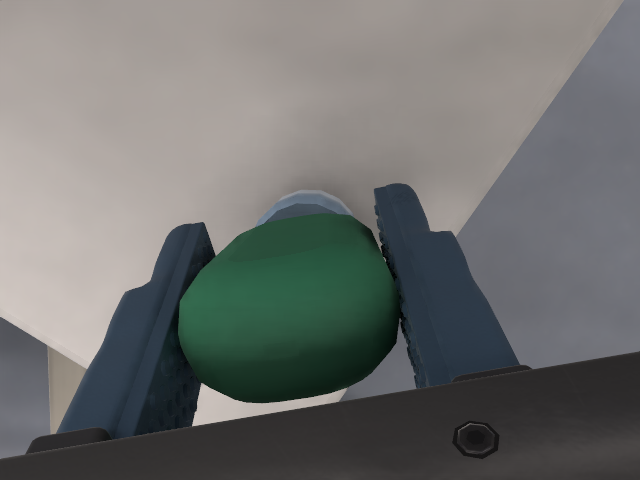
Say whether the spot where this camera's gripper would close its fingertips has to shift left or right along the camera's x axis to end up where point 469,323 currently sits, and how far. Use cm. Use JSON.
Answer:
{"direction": "right", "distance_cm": 3.2}

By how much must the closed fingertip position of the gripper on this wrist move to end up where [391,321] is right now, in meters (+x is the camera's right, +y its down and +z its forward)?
(0.020, 0.017, -0.050)

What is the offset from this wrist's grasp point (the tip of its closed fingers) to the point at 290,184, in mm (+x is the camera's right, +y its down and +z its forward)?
(-5, -21, 65)

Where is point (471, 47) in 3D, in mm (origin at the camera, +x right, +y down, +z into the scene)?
(57, -73, 206)

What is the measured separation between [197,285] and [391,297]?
0.04 meters

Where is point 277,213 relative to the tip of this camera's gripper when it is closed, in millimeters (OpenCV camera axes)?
(-7, -7, 21)

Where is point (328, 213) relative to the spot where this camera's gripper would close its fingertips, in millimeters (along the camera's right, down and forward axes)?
(9, -6, 6)

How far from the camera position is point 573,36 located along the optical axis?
8.02 inches

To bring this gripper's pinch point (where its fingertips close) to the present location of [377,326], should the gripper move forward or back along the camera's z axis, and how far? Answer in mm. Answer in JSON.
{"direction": "back", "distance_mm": 54}

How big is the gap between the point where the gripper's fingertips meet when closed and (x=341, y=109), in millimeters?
78

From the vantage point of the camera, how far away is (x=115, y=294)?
0.23 meters

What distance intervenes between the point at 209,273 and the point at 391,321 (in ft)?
0.12

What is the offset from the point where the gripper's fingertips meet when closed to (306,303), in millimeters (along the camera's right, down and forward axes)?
(5, 12, -58)

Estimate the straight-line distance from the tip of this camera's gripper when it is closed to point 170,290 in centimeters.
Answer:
4.3

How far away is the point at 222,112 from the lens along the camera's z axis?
21.3 centimetres

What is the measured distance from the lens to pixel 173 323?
0.11 meters

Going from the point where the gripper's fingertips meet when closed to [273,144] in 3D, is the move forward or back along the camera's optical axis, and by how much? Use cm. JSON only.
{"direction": "forward", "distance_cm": 6.2}

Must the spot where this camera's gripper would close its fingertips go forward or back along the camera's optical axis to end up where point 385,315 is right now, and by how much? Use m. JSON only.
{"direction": "back", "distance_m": 0.051}

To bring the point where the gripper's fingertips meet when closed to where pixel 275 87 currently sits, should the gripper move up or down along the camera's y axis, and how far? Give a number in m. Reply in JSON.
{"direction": "up", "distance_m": 0.058}

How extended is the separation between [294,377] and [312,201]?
8.6cm
